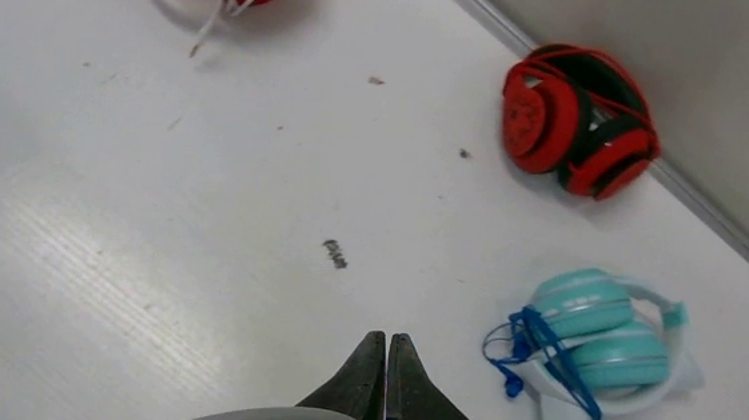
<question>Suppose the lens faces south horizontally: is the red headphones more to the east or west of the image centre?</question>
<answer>west</answer>
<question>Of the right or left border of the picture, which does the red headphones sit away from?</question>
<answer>left</answer>
